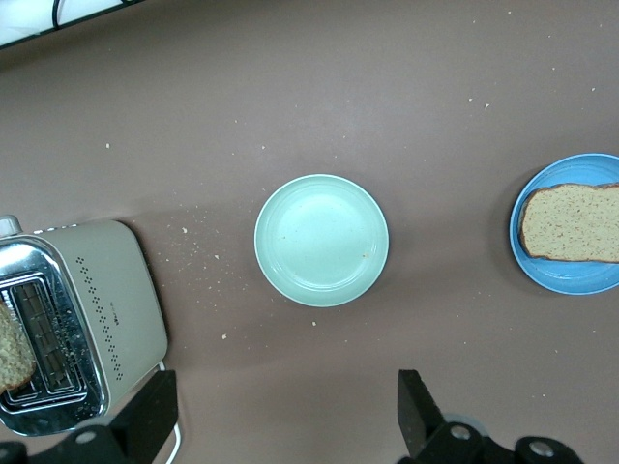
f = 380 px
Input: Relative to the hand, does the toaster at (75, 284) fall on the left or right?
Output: Left.
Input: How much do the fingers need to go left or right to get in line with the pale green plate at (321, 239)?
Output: Right by 23 mm.
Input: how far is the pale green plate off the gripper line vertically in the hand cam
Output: Up by 23 mm.
